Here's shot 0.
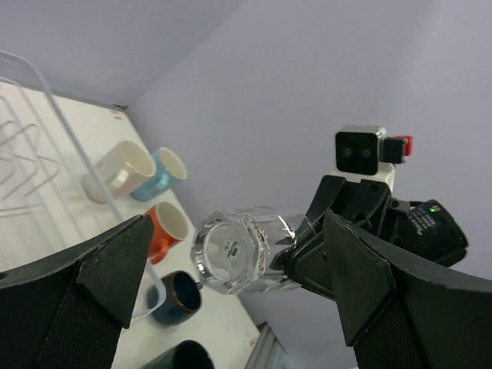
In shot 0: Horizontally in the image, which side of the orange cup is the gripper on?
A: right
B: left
A
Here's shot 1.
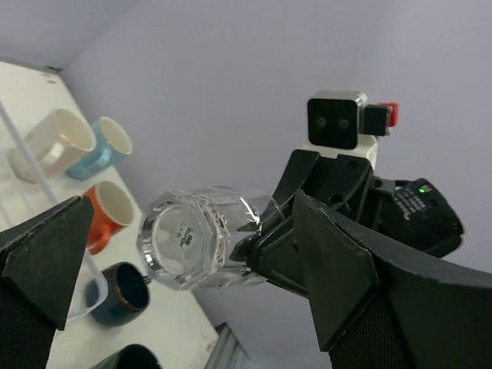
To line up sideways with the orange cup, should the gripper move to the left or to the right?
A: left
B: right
A
